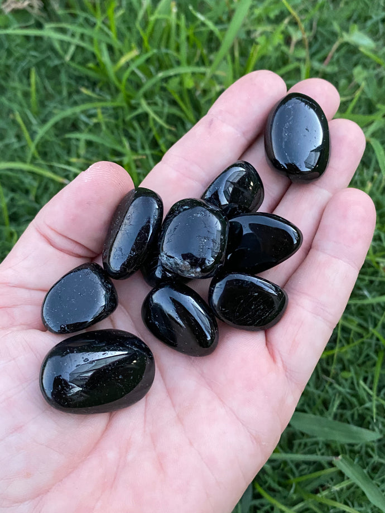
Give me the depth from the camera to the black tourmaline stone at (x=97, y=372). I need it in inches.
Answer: 8.6 inches.
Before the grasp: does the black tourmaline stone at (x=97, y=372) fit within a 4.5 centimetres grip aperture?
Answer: yes
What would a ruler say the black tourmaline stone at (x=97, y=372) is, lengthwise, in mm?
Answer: It's 33 millimetres long.
